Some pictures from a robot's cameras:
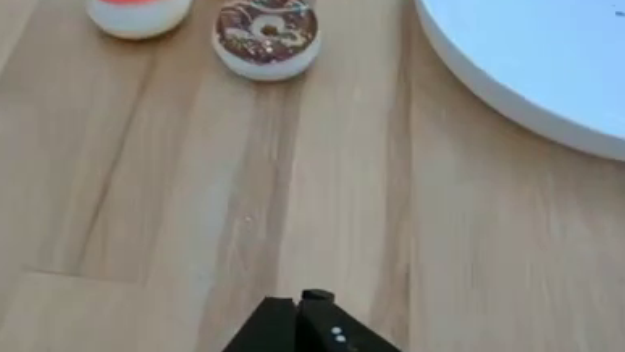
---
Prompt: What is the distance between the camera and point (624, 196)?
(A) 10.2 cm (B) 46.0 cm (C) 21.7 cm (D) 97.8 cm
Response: (C) 21.7 cm

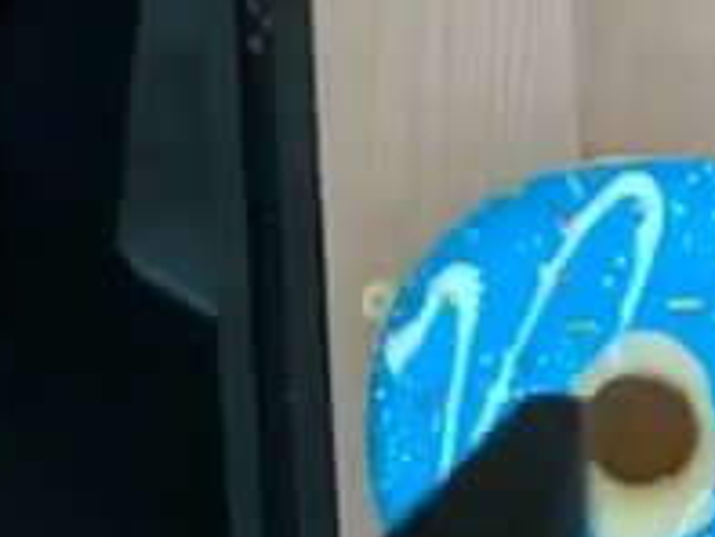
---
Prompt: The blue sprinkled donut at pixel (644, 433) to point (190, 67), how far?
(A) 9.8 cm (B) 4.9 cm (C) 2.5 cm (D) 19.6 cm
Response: (A) 9.8 cm

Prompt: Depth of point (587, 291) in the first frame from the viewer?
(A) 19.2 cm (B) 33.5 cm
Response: (A) 19.2 cm

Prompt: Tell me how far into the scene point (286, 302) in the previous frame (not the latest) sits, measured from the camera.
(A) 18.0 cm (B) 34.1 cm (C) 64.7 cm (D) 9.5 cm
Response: (D) 9.5 cm

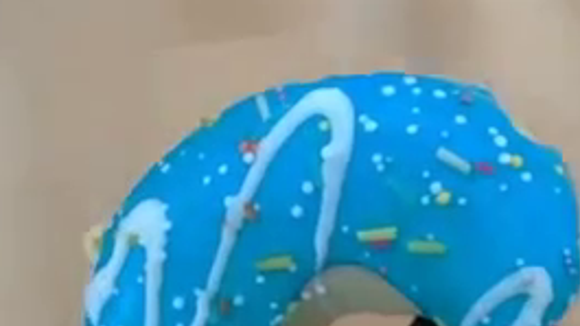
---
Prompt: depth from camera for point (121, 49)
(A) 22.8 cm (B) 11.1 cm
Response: (A) 22.8 cm

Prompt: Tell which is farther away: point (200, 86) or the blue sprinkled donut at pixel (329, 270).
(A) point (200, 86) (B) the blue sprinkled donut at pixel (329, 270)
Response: (A) point (200, 86)

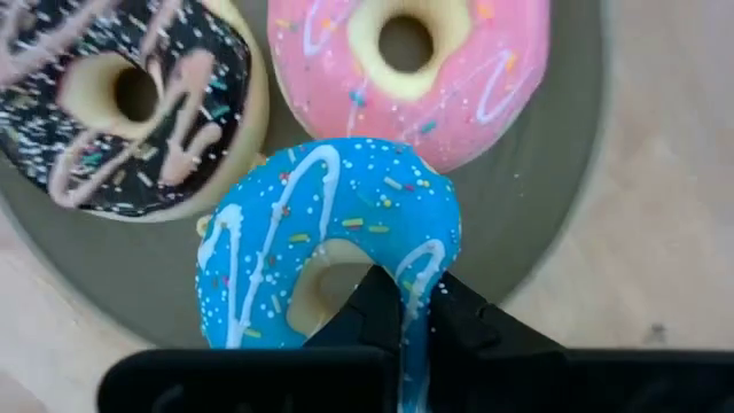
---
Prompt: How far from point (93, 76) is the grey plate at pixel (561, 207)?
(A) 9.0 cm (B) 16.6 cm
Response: (B) 16.6 cm

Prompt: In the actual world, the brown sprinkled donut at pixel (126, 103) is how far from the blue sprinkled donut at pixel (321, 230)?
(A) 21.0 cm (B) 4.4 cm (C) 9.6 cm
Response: (C) 9.6 cm

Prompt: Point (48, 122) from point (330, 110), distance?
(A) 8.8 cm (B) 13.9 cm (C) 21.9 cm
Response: (A) 8.8 cm

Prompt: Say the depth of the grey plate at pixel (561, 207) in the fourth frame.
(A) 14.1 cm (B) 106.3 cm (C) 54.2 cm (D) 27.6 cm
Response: (A) 14.1 cm

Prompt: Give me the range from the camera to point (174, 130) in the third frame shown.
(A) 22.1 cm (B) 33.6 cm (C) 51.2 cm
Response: (A) 22.1 cm

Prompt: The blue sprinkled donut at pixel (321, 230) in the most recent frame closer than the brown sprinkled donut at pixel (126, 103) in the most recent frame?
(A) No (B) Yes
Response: (B) Yes

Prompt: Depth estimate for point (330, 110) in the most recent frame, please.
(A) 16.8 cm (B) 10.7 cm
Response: (B) 10.7 cm

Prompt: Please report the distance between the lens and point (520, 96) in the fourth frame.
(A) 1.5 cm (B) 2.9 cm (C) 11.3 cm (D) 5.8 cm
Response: (C) 11.3 cm

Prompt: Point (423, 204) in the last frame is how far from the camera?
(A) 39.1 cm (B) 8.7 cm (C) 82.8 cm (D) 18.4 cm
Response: (B) 8.7 cm

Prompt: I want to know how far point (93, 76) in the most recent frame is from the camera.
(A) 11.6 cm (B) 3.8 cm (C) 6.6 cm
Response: (A) 11.6 cm

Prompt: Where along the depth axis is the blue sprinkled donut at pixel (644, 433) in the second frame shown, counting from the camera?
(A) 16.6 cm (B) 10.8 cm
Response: (A) 16.6 cm

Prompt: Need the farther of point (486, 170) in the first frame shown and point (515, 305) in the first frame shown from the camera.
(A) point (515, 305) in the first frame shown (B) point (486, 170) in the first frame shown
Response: (B) point (486, 170) in the first frame shown

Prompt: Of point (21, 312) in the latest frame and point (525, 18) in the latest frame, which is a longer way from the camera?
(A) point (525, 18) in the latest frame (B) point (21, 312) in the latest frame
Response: (B) point (21, 312) in the latest frame

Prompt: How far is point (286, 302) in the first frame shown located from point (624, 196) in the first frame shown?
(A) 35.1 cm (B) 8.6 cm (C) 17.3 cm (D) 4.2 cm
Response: (C) 17.3 cm

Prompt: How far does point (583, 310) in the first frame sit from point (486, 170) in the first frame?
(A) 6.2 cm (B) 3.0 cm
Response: (A) 6.2 cm

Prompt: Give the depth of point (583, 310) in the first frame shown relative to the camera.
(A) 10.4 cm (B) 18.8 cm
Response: (B) 18.8 cm

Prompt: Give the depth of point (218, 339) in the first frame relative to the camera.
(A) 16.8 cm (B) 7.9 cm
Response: (A) 16.8 cm

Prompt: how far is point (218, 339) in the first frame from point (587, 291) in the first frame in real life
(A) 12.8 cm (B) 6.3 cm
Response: (A) 12.8 cm

